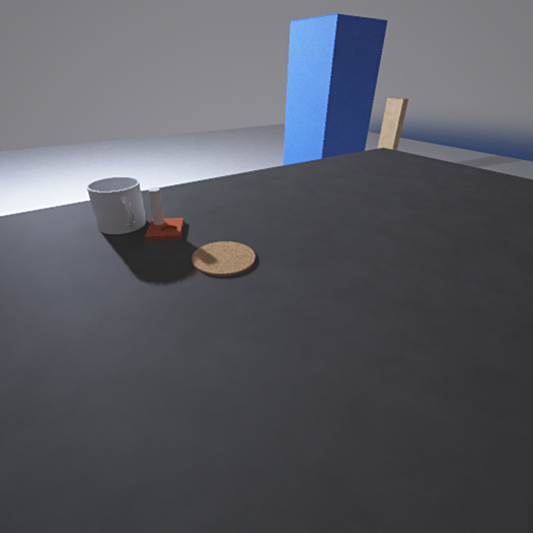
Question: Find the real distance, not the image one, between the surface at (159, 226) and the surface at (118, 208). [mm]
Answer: about 73 mm

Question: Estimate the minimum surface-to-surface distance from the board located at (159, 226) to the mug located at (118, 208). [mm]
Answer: about 13 mm

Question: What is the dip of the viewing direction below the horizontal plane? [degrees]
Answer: about 32 degrees

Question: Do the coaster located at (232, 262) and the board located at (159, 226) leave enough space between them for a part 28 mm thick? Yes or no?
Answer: yes

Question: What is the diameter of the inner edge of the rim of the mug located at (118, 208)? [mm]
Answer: about 79 mm

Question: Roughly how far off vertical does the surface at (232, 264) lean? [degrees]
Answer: about 90 degrees

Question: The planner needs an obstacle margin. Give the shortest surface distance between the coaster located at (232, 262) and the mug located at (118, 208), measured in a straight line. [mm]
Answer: about 122 mm

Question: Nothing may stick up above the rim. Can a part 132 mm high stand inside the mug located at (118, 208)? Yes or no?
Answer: no

